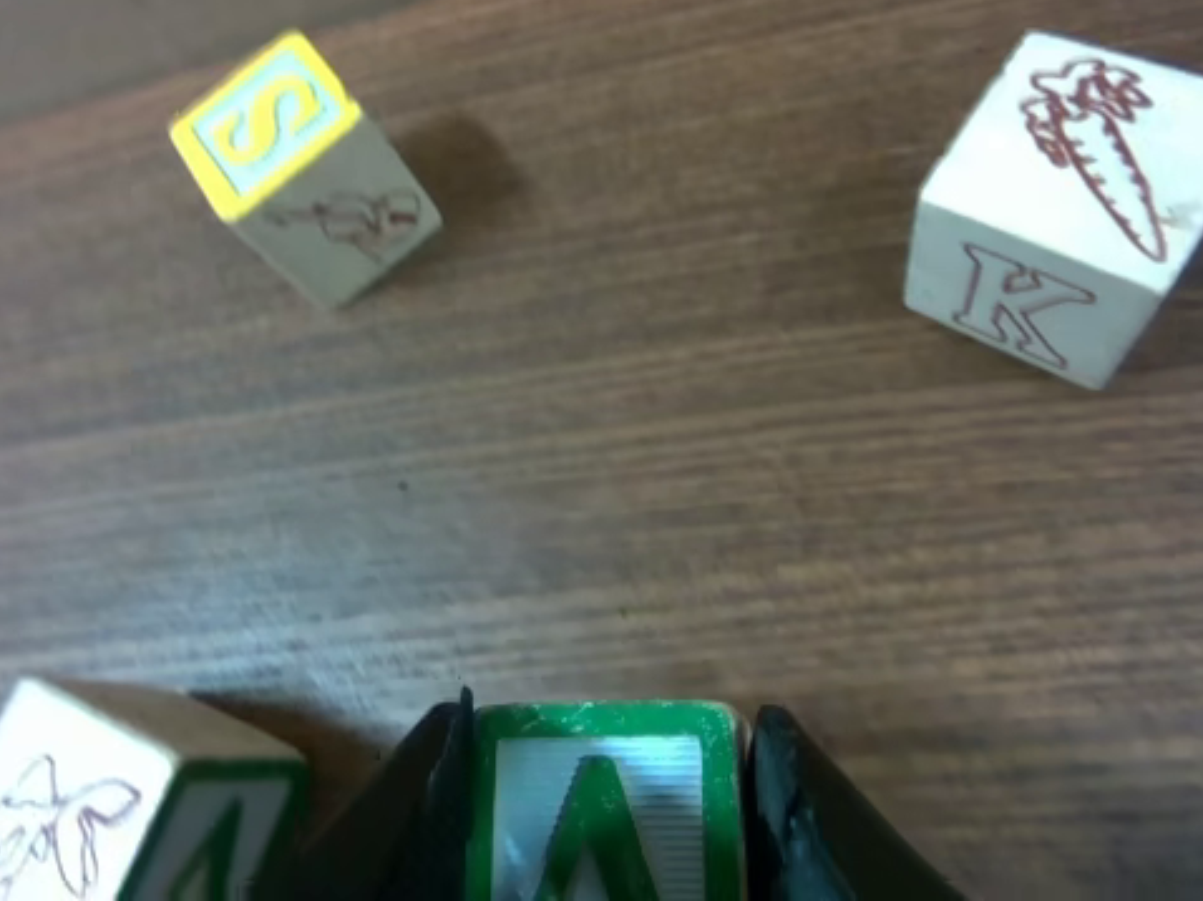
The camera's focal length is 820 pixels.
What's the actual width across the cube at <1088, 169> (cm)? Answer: Just about 3 cm.
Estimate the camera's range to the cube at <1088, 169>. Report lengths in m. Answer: Approximately 0.10 m.
